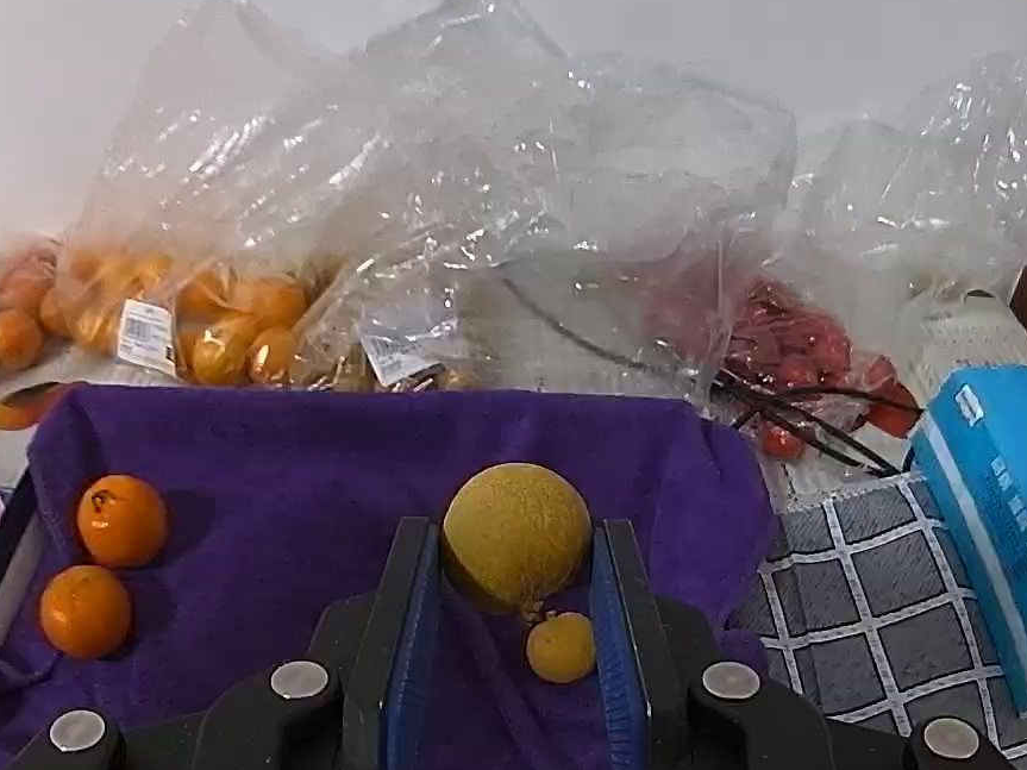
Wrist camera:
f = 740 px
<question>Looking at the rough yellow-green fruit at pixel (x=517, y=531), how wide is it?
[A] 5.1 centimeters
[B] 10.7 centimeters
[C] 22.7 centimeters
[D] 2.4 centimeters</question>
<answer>D</answer>
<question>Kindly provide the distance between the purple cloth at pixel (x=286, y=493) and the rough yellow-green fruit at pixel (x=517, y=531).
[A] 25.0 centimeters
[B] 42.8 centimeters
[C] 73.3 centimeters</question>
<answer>A</answer>
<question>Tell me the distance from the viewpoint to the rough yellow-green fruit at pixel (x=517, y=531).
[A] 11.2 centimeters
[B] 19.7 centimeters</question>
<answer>A</answer>
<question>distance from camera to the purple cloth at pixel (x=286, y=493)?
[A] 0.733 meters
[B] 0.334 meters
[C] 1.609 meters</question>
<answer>B</answer>
